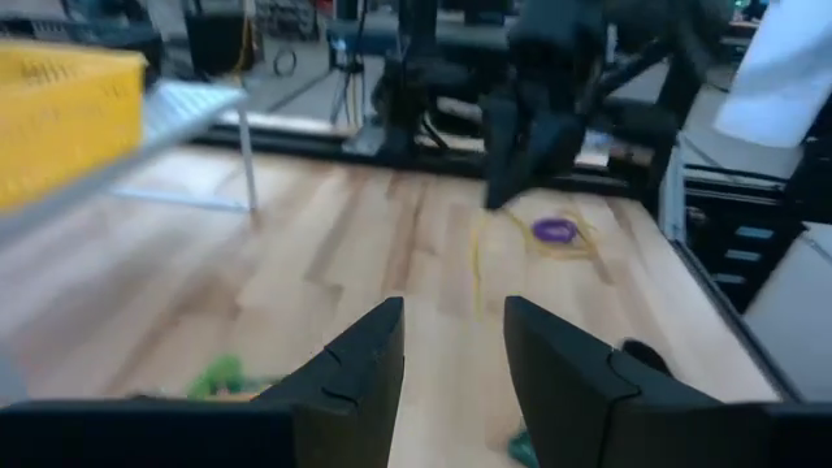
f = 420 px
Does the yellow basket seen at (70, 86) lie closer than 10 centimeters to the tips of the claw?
No.
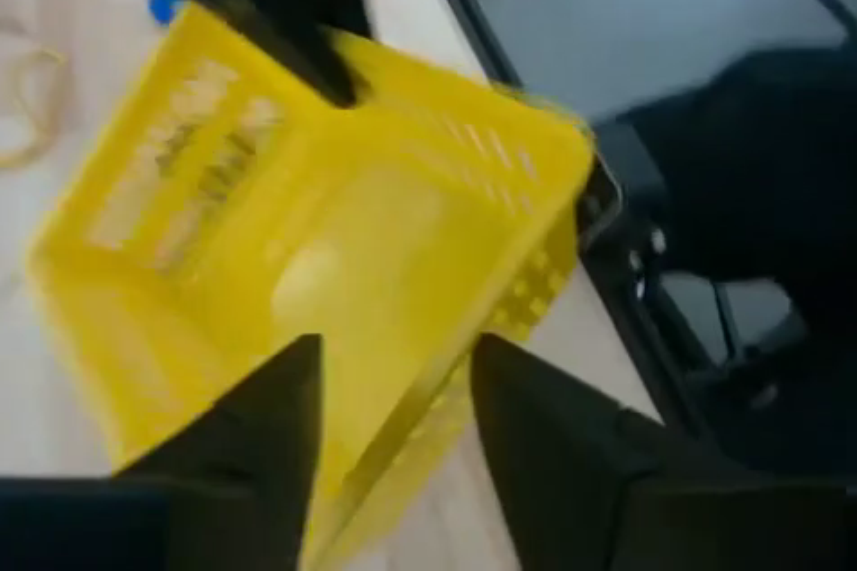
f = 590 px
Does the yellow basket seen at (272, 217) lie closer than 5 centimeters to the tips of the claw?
No.
